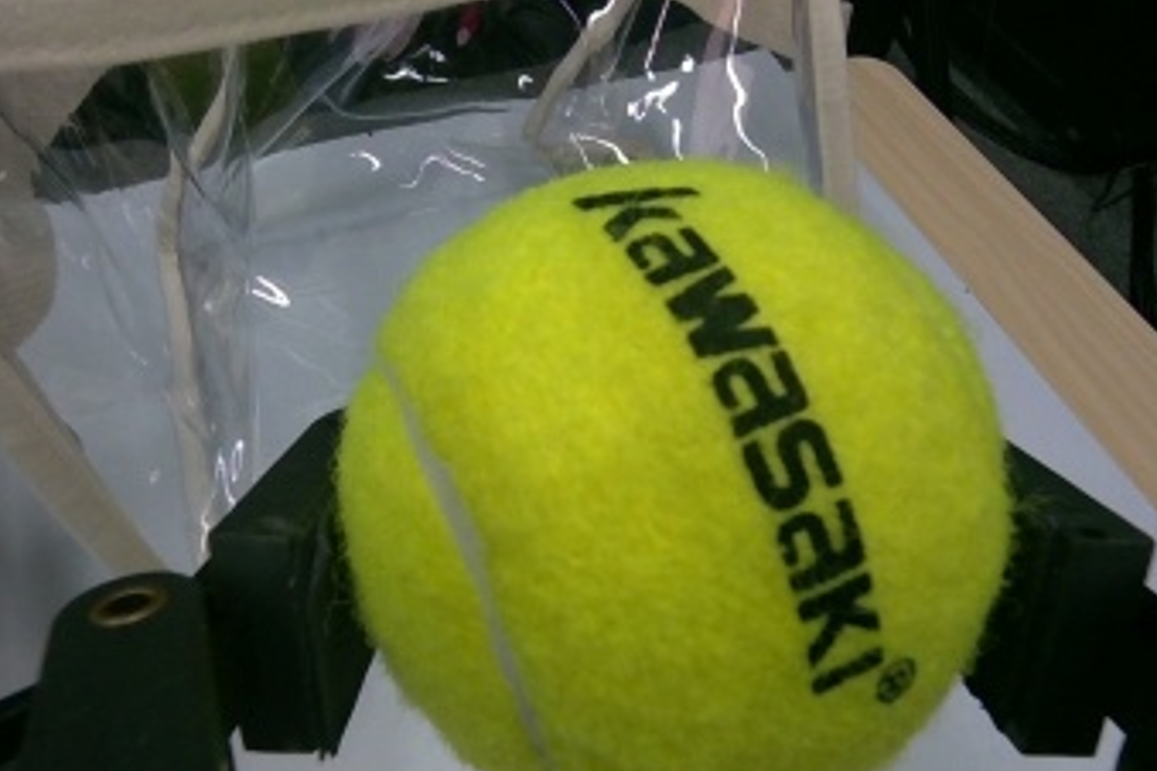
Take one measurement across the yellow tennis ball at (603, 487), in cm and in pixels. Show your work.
True size: about 5.9 cm
Edges: (336, 487), (1008, 487)
Size in the image = 1008 - 336 = 672 px
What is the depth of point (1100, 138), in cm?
133.0
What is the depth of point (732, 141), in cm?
35.7
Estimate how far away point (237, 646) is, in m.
0.070
